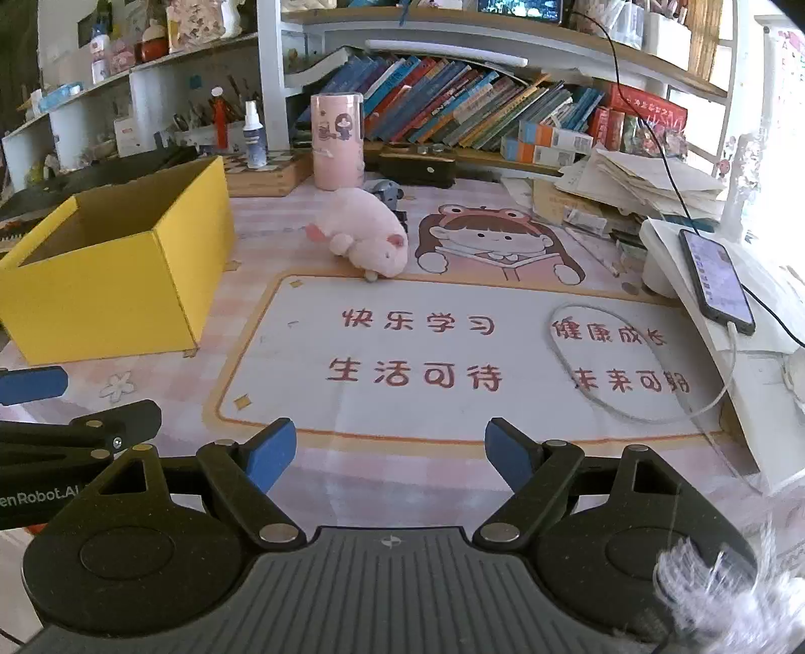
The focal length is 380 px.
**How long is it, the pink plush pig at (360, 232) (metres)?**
0.102 m

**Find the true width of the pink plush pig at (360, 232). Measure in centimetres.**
6.7 cm

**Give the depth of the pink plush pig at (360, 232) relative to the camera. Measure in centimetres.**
35.0 cm

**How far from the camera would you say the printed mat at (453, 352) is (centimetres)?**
30.6 cm

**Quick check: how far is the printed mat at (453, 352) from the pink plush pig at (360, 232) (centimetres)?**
14.6 cm

